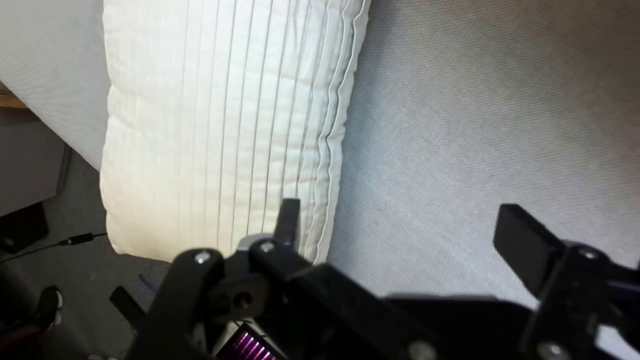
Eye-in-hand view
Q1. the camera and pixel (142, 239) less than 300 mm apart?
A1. Nope

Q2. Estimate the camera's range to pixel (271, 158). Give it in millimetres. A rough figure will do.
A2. 301 mm

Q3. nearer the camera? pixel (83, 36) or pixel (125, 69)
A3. Pixel (125, 69)

